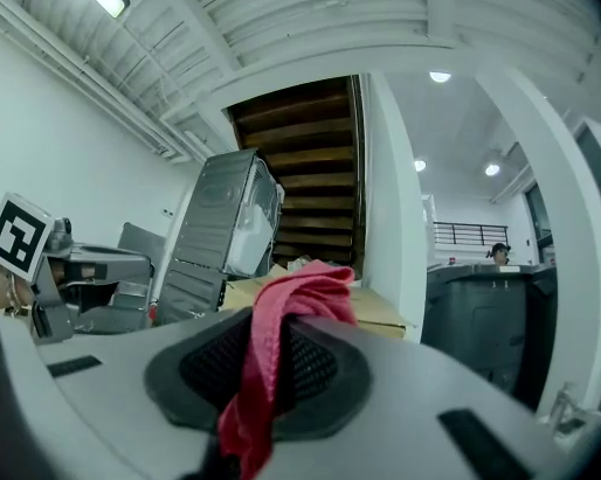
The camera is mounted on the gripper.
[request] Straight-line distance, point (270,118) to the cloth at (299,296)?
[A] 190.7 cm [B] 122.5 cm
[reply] A
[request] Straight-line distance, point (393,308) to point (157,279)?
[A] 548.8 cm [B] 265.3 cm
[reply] B
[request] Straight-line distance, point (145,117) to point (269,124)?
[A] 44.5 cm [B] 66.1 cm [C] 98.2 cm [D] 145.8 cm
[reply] D
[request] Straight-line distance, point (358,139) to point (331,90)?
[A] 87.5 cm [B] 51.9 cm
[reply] B
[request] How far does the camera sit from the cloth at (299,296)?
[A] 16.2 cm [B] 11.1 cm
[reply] B
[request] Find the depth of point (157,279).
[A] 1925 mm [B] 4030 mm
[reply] A
